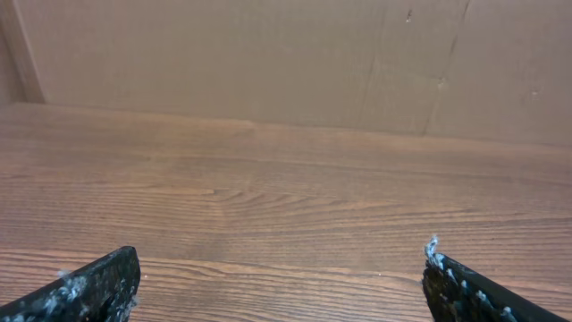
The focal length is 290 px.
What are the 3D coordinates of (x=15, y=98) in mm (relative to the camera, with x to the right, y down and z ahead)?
(-553, -127, 586)

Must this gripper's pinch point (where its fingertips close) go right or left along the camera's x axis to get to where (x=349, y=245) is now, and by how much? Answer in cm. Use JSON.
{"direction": "right", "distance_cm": 7.2}

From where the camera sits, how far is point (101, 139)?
49.7 cm

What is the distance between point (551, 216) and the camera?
407mm

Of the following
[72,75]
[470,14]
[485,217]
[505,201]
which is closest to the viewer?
[485,217]

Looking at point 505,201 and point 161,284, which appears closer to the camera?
point 161,284

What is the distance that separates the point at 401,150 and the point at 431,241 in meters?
0.240

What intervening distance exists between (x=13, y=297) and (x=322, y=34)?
549mm

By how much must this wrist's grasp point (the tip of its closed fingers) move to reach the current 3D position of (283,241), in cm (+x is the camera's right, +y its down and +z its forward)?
(-0.3, 5.6, 23.4)

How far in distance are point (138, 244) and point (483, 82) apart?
663 mm

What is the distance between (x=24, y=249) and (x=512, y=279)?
0.506 m

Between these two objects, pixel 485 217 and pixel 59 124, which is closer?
pixel 485 217

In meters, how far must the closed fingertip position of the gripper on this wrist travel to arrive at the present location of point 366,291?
0.222

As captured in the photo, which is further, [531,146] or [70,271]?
[531,146]

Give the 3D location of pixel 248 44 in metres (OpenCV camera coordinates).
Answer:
(-0.074, -0.222, 0.551)

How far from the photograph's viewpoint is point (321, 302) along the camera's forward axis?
26.7 cm

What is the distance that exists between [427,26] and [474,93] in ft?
0.571

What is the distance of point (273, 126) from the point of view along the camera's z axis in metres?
0.599

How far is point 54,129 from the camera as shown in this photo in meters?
0.515

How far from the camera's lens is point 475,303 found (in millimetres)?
72

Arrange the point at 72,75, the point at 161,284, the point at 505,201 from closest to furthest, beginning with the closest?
the point at 161,284, the point at 505,201, the point at 72,75

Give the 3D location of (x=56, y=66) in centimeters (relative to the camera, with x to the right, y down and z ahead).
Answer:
(-45.9, -18.9, 57.4)

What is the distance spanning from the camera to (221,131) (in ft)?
1.847

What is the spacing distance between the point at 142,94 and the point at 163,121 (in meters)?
0.080

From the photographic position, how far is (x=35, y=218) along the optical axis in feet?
1.075

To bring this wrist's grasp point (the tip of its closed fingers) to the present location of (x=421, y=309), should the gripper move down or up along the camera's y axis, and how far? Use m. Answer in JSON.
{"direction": "down", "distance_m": 0.104}

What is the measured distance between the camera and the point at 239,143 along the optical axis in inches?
20.65
